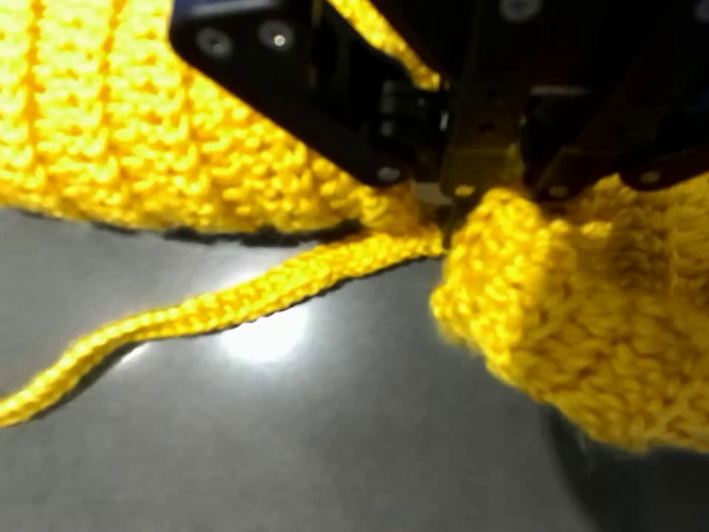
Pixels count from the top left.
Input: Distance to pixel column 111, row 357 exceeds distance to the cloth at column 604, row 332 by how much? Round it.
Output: 6 centimetres.
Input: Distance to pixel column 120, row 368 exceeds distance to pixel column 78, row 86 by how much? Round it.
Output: 5 centimetres.
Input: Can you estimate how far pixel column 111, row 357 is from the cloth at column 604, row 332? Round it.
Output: 15 centimetres.
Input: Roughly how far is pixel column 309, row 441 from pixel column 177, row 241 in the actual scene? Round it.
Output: 8 centimetres.
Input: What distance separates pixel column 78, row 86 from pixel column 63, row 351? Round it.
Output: 10 centimetres.
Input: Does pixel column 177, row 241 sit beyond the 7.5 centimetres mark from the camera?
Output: Yes.
